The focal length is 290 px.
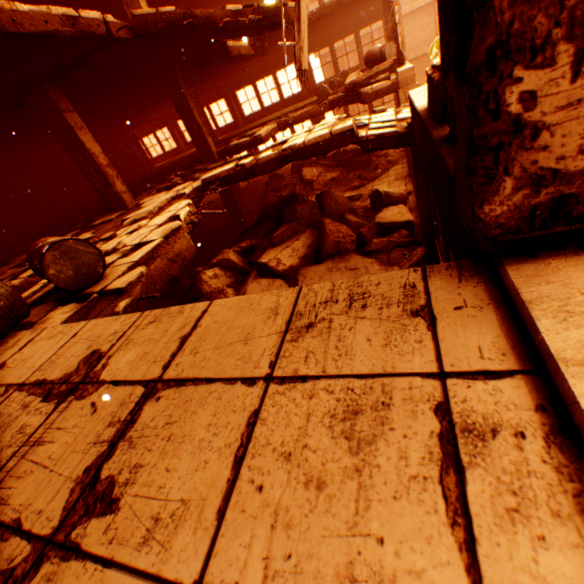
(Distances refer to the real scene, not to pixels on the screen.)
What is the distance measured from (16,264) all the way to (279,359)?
796cm

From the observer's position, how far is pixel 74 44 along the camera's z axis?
5.05 meters

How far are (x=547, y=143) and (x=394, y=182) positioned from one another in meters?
10.5

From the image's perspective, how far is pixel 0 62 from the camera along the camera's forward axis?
4574 millimetres

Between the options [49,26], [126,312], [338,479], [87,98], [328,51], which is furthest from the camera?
[328,51]

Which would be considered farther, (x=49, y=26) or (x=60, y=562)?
(x=49, y=26)

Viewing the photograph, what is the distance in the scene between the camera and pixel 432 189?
10.0 ft

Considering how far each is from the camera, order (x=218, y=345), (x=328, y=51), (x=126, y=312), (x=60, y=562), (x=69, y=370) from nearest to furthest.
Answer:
(x=60, y=562) → (x=218, y=345) → (x=69, y=370) → (x=126, y=312) → (x=328, y=51)

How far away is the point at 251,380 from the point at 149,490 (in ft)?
1.42

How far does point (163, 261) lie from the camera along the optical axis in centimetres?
335

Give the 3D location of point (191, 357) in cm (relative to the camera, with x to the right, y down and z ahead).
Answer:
(-46, 30, 132)

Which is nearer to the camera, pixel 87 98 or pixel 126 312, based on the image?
pixel 126 312

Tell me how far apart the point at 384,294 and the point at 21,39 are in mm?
6347

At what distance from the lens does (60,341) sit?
2014 millimetres

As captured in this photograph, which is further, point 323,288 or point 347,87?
point 347,87

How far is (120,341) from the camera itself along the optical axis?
169cm

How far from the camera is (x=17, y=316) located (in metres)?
2.54

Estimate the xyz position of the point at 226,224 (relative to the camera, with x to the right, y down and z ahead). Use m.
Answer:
(-3.08, -3.21, 13.80)

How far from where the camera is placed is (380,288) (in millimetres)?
1220

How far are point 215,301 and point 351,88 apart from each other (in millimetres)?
10963

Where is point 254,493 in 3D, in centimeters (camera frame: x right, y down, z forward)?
(-10, 52, 76)

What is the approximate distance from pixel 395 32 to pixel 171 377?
1232 centimetres

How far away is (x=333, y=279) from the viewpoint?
19.4 ft
